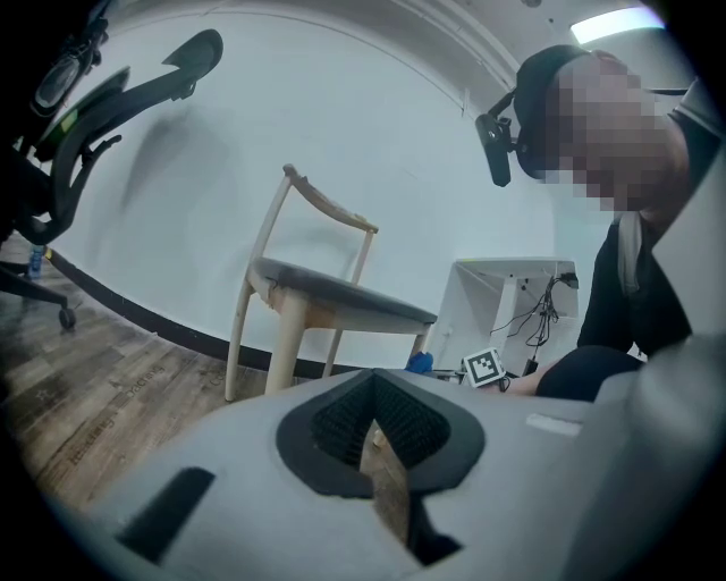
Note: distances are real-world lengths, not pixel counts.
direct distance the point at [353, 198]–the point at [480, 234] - 924 mm
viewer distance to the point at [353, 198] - 682 mm
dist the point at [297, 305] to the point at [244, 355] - 616 mm
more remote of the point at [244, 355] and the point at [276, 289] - The point at [244, 355]
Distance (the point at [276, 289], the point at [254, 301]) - 493 mm
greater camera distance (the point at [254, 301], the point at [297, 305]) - The point at [254, 301]
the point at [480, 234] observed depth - 1040 mm
